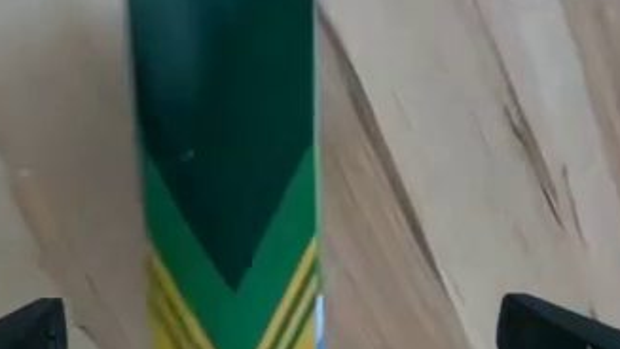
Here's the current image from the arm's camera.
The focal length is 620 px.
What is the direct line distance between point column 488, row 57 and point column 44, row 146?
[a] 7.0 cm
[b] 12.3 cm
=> b
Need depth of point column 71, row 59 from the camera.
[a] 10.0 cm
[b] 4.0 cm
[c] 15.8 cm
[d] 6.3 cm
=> c
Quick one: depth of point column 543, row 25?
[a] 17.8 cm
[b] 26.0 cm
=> a
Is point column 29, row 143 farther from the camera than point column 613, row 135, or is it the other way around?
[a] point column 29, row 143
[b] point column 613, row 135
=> b
